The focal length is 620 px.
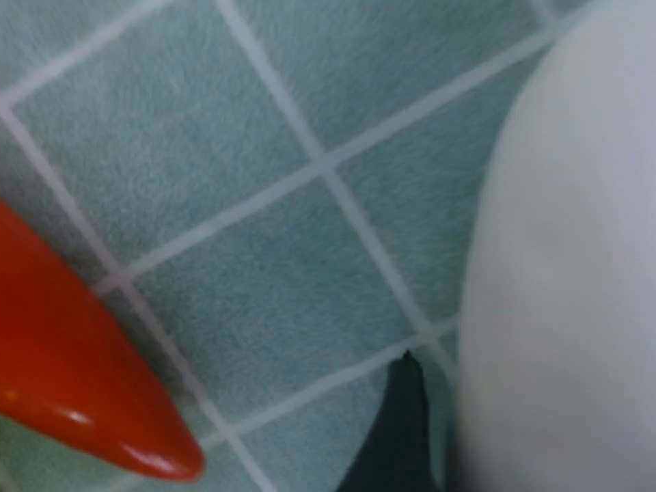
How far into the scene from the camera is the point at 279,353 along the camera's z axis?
137 mm

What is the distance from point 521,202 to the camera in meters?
0.12

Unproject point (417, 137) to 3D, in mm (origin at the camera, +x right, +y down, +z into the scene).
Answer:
(18, -22, 124)

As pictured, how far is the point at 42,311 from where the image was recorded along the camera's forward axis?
0.12 meters

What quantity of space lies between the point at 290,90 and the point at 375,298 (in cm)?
4.6

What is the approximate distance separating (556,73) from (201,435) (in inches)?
4.26

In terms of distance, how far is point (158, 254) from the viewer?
13.4 cm

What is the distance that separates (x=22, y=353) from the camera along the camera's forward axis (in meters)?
0.11

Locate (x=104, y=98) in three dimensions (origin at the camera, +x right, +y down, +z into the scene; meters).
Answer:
(-0.046, -0.030, 0.128)

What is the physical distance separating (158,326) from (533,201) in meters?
0.08

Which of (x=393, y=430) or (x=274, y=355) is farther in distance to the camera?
(x=274, y=355)

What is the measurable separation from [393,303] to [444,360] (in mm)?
17

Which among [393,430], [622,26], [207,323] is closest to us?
[393,430]

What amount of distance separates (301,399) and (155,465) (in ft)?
0.11

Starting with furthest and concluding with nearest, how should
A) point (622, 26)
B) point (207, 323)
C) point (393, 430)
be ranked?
1. point (207, 323)
2. point (622, 26)
3. point (393, 430)

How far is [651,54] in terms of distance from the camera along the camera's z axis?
112 millimetres

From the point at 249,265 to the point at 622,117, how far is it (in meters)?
0.08

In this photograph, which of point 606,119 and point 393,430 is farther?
point 606,119

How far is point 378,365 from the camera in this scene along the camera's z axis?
5.31 inches

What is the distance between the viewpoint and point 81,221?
0.441 feet

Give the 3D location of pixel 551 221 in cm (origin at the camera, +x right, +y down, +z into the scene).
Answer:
(4.3, -0.5, 11.9)

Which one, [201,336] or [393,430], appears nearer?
[393,430]

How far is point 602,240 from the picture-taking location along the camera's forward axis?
0.12 m
